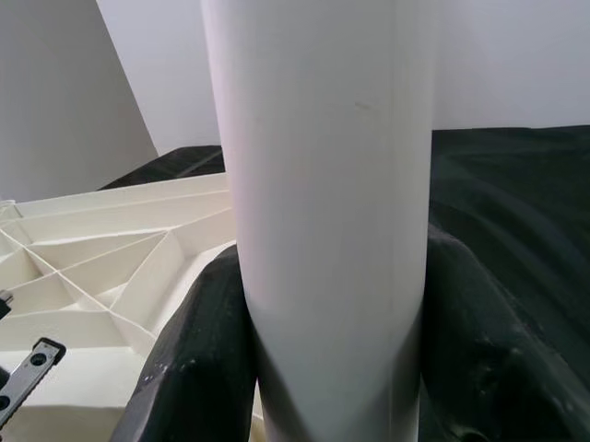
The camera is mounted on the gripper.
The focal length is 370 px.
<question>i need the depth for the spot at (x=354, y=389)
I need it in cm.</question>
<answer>About 6.5 centimetres.</answer>
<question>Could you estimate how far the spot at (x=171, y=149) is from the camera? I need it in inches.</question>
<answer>About 32.3 inches.</answer>
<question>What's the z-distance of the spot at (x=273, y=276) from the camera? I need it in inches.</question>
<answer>About 2.4 inches.</answer>
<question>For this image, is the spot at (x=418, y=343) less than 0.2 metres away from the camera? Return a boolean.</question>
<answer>True</answer>
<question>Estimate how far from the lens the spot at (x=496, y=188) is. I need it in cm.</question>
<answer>About 33.3 centimetres.</answer>
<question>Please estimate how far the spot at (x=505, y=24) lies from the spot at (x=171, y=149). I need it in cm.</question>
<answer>About 65.6 centimetres.</answer>
